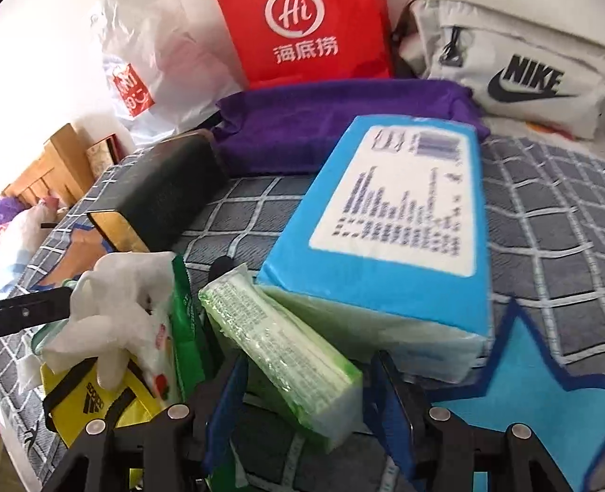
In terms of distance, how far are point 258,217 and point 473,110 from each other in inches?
9.86

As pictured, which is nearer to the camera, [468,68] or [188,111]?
[468,68]

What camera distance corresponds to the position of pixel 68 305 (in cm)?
12.5

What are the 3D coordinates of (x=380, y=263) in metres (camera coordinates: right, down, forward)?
(0.027, 0.006, 0.100)

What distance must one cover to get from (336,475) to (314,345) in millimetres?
66

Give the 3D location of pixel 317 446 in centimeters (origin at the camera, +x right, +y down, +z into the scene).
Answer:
(0.6, 8.5, 10.3)

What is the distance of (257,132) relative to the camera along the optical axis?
35.6 cm

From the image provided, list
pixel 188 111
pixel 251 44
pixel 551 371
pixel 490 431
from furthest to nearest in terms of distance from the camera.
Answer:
pixel 188 111
pixel 251 44
pixel 551 371
pixel 490 431

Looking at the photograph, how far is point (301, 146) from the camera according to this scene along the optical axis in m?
0.235

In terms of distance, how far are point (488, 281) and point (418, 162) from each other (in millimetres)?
75

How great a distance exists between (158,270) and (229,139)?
0.858 feet

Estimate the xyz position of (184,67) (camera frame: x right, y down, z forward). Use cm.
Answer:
(-18.2, -28.5, 36.6)

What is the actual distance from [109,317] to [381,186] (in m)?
0.145

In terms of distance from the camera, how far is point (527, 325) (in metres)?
0.118

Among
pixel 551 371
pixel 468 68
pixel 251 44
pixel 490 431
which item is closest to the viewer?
pixel 490 431

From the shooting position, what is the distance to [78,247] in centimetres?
29.3

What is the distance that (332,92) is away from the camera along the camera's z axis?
0.374 metres

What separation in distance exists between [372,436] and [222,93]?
49.6cm

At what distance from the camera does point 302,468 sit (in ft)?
0.322

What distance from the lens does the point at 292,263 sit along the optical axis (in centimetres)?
11.0

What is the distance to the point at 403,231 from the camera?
10.7 centimetres

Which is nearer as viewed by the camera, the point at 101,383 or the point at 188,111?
the point at 101,383

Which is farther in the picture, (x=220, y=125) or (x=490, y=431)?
(x=220, y=125)
